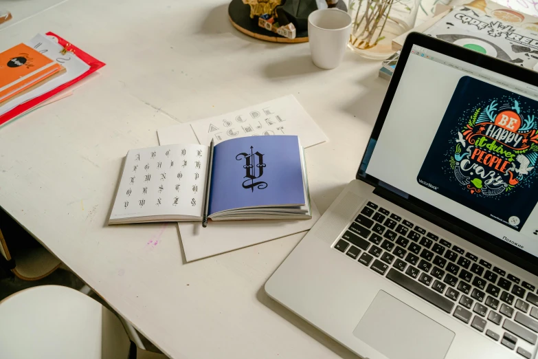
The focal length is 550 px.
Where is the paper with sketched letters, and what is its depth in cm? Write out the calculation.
Location: (262, 122)
Opposite edges: (192, 126), (317, 124)
Apparent size = sqrt((317 - 192)**2 + (126 - 124)**2) = 125 px
True size ~ 20.7 cm
Distance from the camera = focal length * true size / apparent size = 550 * 20.7 / 125 = 91.1 cm
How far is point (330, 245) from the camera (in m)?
0.727
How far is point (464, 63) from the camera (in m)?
0.656
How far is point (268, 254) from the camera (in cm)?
73.7
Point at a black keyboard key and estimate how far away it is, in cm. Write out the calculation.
Location: (420, 290)
Opposite edges: (388, 272), (451, 308)
Apparent size = sqrt((451 - 388)**2 + (308 - 272)**2) = 73 px
True size ~ 9.0 cm
Distance from the camera = focal length * true size / apparent size = 550 * 9.0 / 73 = 67.8 cm
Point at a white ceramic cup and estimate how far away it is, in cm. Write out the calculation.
Location: (328, 36)
Opposite edges: (325, 68), (331, 9)
Apparent size = sqrt((331 - 325)**2 + (68 - 9)**2) = 59 px
True size ~ 10.6 cm
Distance from the camera = focal length * true size / apparent size = 550 * 10.6 / 59 = 98.8 cm
